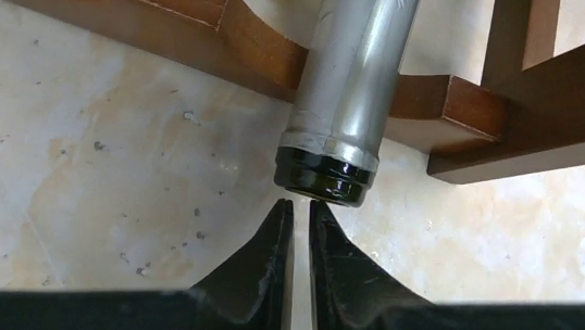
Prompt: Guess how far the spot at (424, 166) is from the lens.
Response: 0.182 m.

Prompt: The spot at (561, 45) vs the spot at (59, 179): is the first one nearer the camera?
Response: Nope.

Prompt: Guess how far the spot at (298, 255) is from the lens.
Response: 0.167 m.

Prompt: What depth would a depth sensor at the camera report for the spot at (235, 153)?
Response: 0.162 m.

